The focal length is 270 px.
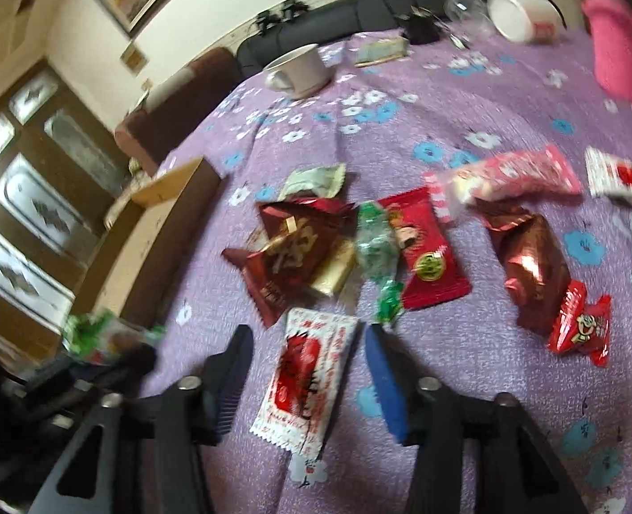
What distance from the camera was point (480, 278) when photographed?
11.3cm

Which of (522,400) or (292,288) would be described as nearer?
(522,400)

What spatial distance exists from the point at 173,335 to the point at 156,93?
4.838 ft

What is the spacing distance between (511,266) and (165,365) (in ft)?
0.714

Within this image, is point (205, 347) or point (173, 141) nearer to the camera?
point (205, 347)

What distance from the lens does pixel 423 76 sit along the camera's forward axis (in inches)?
9.67

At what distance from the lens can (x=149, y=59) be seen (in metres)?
1.529

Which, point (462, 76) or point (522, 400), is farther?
point (462, 76)

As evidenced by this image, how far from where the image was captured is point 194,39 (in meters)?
1.369

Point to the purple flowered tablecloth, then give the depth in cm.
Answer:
[466, 115], 17.8 cm

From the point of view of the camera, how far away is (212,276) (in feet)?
0.666

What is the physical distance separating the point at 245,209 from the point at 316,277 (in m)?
0.120

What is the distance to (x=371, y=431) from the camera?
0.321 feet

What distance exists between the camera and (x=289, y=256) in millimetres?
138

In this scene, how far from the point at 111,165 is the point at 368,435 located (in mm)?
3538

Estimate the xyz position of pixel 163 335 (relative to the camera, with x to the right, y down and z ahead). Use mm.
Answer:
(-123, 63, 191)

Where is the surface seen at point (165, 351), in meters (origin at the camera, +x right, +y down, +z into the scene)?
(-0.116, 0.072, 0.180)

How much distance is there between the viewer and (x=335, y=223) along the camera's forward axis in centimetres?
15.1
